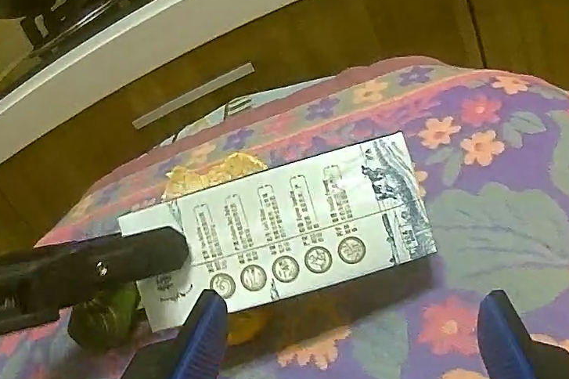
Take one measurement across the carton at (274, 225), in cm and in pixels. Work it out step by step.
Actual span ≈ 5.5 cm
Opposite edges: (259, 171), (294, 297)
Apparent span = sqrt((294 - 259)^2 + (297 - 171)^2) = 131 px
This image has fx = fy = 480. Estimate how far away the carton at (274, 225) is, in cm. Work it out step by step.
Depth = focal length * actual span / apparent span = 480 * 5.5 / 131 = 20.2 cm
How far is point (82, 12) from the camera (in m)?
0.64
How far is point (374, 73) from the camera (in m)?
0.38
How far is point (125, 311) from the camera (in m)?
0.27
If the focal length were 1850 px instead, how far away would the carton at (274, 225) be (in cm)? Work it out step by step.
Depth = focal length * actual span / apparent span = 1850 * 5.5 / 131 = 77.7 cm
